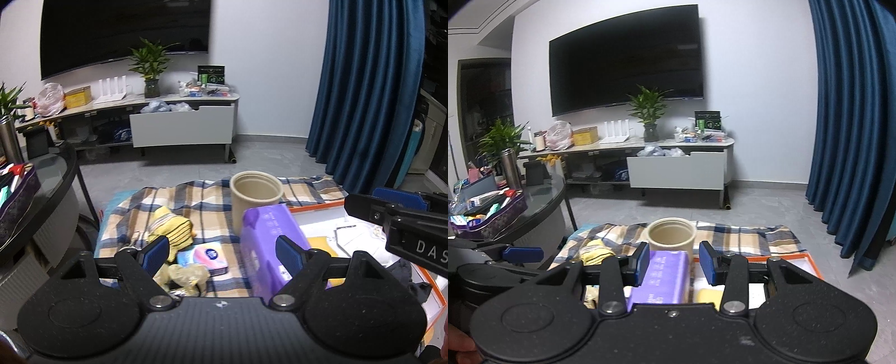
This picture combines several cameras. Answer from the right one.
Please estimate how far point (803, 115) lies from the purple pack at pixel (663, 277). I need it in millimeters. around 1691 millimeters
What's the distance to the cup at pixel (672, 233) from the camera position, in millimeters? around 397 millimeters
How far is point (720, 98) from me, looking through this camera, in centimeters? around 145.9 centimeters
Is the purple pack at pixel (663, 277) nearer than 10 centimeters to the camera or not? no
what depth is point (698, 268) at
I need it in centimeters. around 37.8 centimeters
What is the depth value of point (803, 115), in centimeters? around 134.7 centimeters
